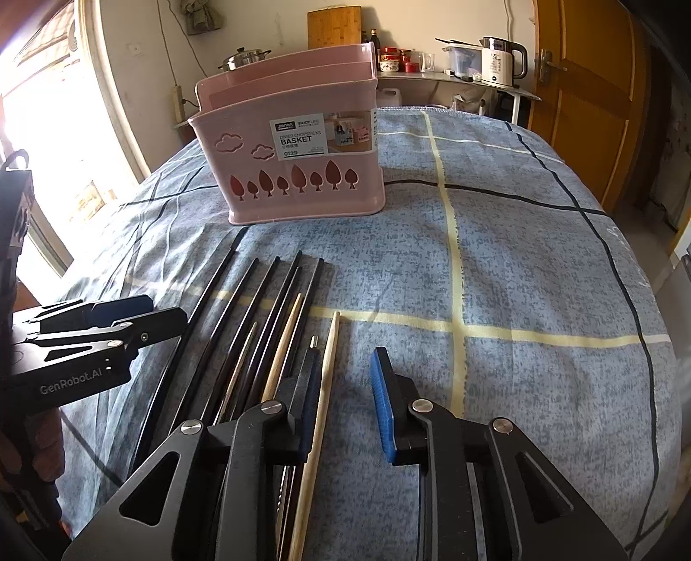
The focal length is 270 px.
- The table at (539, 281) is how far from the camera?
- 144 mm
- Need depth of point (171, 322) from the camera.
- 133 mm
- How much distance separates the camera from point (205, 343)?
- 149 mm
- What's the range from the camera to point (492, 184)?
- 224 mm
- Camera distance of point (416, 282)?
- 159 mm
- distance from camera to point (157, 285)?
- 188 mm
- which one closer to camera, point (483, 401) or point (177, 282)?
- point (483, 401)
